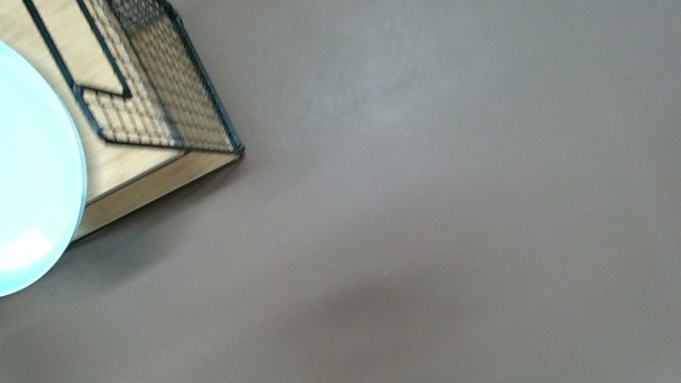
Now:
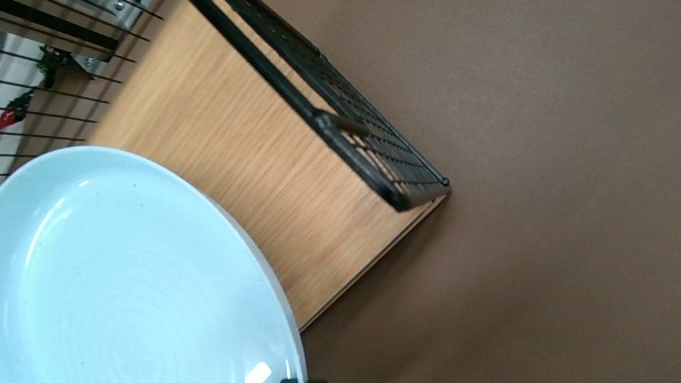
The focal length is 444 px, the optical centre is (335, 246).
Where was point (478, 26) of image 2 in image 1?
[294, 46]
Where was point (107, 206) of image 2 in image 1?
out of view
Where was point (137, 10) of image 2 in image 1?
out of view
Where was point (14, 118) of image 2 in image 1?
out of view
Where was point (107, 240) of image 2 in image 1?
out of view
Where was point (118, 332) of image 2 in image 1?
out of view
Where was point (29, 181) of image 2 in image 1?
out of view
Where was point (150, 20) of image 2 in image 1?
out of view
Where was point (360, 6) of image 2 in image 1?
out of view
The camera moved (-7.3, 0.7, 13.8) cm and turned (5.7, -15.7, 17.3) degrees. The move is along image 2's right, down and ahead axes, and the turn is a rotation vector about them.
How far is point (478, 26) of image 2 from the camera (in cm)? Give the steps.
Same point in image 1: (294, 46)
Lens distortion: small
Without the rotation = (294, 46) rotated by (-5.7, 15.7, -17.3) degrees = (365, 100)
Disparity in x = 365 − 478 = -113 px
Pixels from centre = 365 − 335 = 30 px
Depth = (focal length × move right − pixels from centre × move ahead) / disparity = (444 × (-7.3) − 30 × 13.8) / (-113) = (-3241.2 − 414) / (-113) = -3655.2 / (-113) = 32.3 cm
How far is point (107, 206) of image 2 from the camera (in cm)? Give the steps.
Same point in image 1: out of view, so can't triangulate
Depth ≈ 18.9 cm
